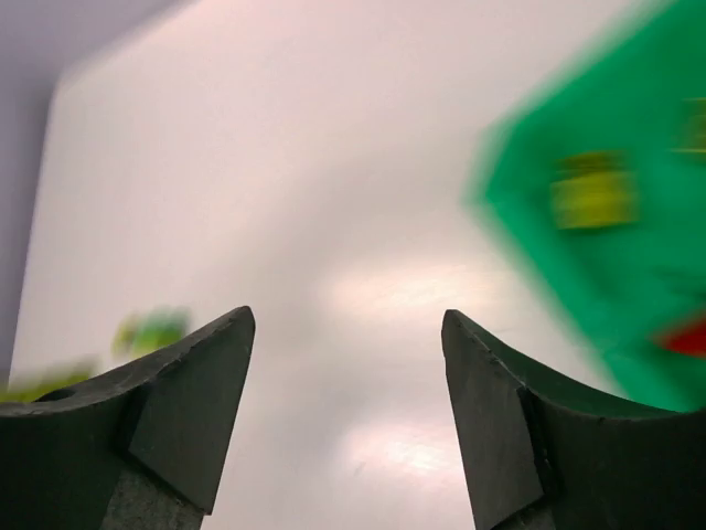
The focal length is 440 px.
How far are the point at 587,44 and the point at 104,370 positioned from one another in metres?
0.653

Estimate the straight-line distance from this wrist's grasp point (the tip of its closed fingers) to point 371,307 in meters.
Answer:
0.218

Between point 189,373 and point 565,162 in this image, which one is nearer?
point 189,373

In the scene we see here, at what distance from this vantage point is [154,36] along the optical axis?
654 millimetres

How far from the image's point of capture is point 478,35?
0.352 m

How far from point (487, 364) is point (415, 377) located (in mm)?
251

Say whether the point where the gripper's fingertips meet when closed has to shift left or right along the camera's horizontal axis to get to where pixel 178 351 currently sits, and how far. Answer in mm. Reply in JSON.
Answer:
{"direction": "left", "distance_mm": 38}

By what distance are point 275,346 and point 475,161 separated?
24.9 centimetres

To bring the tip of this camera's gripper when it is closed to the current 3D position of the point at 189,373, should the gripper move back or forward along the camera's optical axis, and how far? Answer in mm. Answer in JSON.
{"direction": "back", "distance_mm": 54}

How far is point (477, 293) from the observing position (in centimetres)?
31.9

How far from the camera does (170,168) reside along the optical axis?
0.569 m

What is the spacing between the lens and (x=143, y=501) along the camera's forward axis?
7.8 centimetres

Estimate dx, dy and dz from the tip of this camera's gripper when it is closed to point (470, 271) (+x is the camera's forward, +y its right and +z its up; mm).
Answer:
(175, 86, 12)

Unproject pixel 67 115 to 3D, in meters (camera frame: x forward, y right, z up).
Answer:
(0.786, -0.540, 0.271)

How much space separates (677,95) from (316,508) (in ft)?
1.313

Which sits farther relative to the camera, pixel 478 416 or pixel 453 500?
pixel 453 500

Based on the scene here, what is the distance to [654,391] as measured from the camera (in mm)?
224

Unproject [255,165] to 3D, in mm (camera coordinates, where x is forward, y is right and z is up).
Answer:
(476, -117, 108)

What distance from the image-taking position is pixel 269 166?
18.25 inches

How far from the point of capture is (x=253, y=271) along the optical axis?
17.80 inches

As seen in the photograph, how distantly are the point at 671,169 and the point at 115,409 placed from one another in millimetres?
307

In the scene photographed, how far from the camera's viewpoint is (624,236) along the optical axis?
267 millimetres

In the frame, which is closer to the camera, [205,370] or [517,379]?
[517,379]

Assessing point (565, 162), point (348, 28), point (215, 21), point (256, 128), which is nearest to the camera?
point (565, 162)

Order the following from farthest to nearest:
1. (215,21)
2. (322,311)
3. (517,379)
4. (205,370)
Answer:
(215,21), (322,311), (205,370), (517,379)

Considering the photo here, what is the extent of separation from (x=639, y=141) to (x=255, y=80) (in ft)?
1.321

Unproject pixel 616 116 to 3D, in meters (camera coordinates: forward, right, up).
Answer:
(0.277, 0.164, 0.094)
